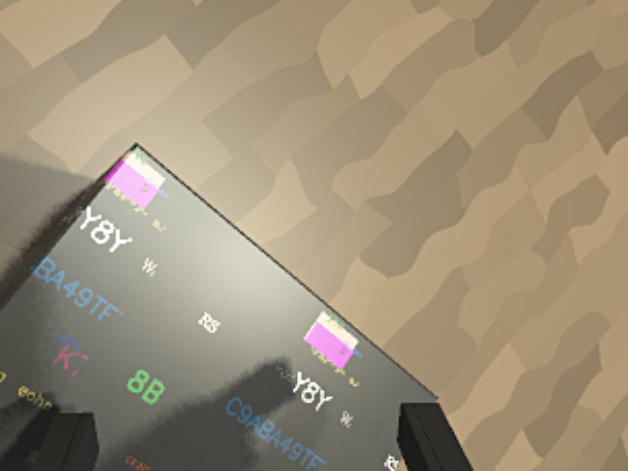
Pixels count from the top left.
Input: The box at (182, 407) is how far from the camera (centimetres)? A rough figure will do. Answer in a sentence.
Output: Looking through the camera, the box at (182, 407) is about 13 centimetres away.
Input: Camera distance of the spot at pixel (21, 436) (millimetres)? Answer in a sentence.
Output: From the lens, the spot at pixel (21, 436) is about 114 millimetres away.
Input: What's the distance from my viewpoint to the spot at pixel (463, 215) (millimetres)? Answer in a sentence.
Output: The distance from the camera to the spot at pixel (463, 215) is 299 millimetres.
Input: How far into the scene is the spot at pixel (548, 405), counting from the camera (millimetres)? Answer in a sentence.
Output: Seen from the camera, the spot at pixel (548, 405) lies at a depth of 327 millimetres.
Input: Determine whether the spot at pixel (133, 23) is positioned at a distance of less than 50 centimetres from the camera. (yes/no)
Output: Yes.
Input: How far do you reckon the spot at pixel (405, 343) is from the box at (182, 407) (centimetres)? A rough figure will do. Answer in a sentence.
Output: From the spot at pixel (405, 343) to the box at (182, 407) it is 17 centimetres.
